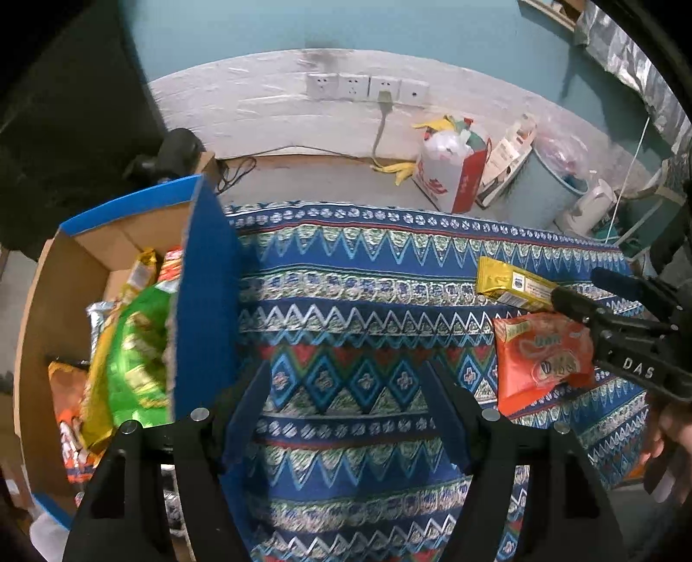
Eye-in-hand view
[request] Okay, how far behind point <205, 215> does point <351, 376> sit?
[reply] 4.6 cm
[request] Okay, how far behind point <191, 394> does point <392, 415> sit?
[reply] 8.7 cm
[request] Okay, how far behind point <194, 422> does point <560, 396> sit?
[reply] 15.8 cm
